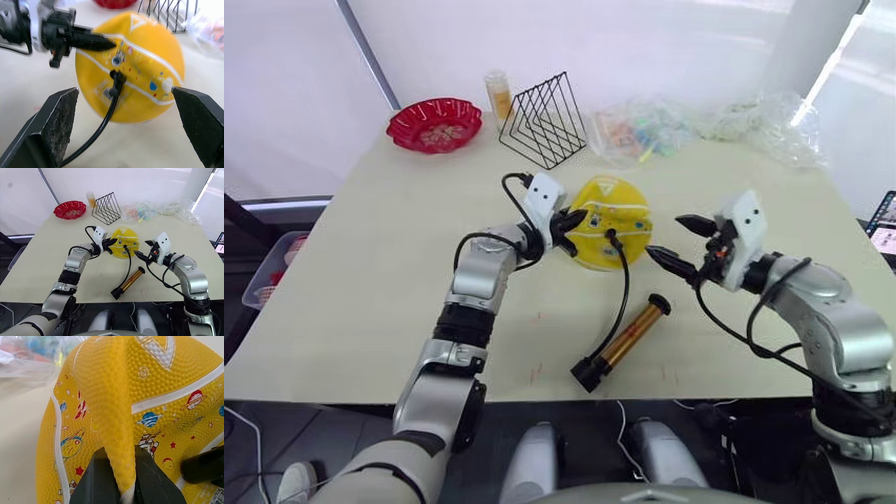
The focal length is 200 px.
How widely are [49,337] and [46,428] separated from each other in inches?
13.42

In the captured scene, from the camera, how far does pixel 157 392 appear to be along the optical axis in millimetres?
98

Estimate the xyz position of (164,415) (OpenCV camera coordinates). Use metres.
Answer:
(0.025, -0.002, 0.102)

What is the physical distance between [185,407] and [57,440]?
7.6 cm

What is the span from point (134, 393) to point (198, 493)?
8.3 cm

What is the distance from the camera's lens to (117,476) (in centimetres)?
6.4

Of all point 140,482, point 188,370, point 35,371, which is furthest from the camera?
point 35,371

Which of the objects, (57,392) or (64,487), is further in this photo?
(57,392)

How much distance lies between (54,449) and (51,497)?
0.094 feet

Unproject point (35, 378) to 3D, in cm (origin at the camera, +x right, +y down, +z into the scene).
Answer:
(-13.5, -7.3, 35.4)

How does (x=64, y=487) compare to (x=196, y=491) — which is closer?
(x=64, y=487)

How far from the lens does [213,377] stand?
11.6 centimetres

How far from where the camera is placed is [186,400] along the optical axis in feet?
0.347

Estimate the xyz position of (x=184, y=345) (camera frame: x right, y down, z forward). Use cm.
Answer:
(3.7, -3.8, 10.8)

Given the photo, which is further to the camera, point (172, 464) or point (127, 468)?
point (172, 464)

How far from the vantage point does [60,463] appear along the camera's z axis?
116mm

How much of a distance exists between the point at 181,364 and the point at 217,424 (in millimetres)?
67

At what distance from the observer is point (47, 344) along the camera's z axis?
0.412m

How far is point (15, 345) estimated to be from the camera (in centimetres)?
41.0

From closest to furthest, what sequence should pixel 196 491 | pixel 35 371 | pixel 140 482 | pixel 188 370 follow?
1. pixel 140 482
2. pixel 188 370
3. pixel 196 491
4. pixel 35 371

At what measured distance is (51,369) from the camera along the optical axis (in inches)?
14.57

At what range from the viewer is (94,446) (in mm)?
105

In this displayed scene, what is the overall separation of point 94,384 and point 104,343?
0.065 ft
